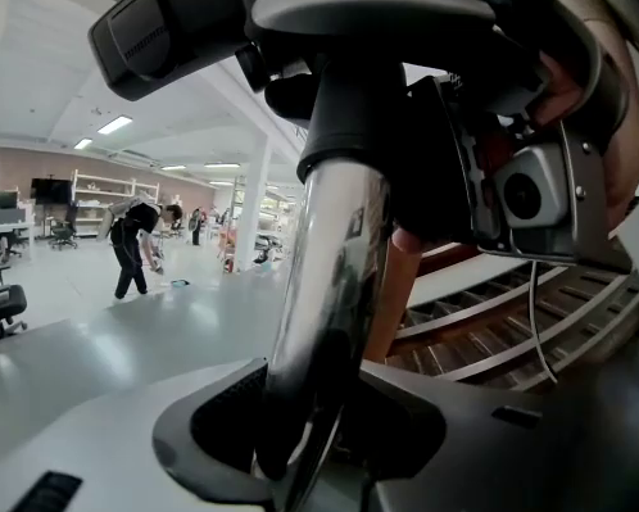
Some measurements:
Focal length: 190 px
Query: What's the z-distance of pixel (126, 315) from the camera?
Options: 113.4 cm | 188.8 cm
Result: 113.4 cm
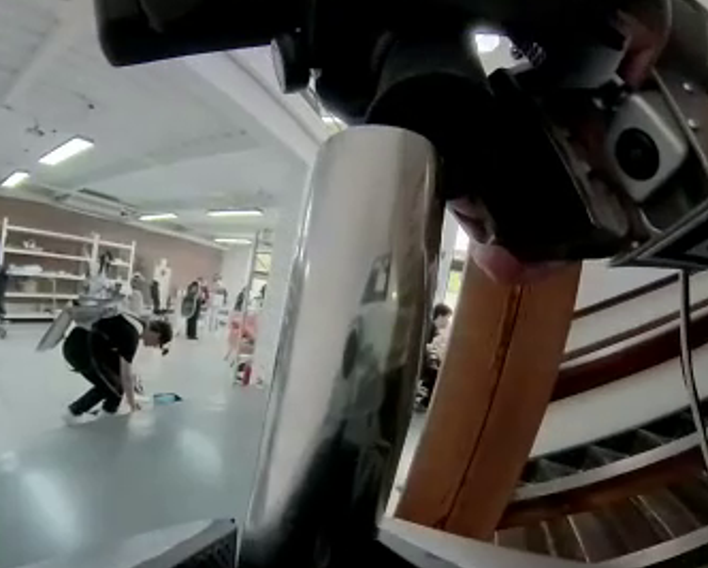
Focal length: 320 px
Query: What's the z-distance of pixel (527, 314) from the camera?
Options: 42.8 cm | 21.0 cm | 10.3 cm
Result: 42.8 cm
